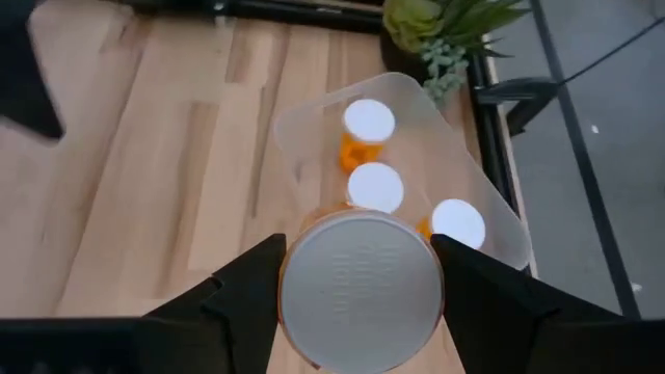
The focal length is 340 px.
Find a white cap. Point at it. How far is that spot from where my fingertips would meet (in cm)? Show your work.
Where the fingertips would meet: pixel (364, 245), depth ≈ 10.9 cm
White cap: pixel (375, 187), depth ≈ 26.8 cm
Forward = object depth - fingertip depth = 26.8 - 10.9 = 15.9 cm
Right of the fingertips ≈ 2.4 cm
Down from the fingertips ≈ -1.9 cm
Straight-line distance = √(forward² + right² + down²) = √(15.9² + 2.4² + (-1.9)²) = 16.2 cm
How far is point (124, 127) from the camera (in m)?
0.34
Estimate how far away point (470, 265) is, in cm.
8.2
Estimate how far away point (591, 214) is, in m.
1.32
